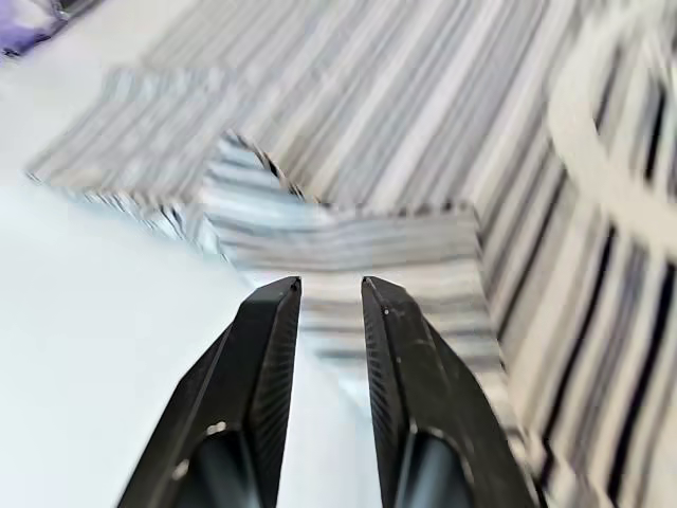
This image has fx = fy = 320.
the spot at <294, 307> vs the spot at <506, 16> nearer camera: The spot at <294, 307>.
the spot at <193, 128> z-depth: 25.5 cm.
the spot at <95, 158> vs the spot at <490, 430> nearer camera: The spot at <490, 430>.
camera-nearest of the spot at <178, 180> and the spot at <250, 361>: The spot at <250, 361>.
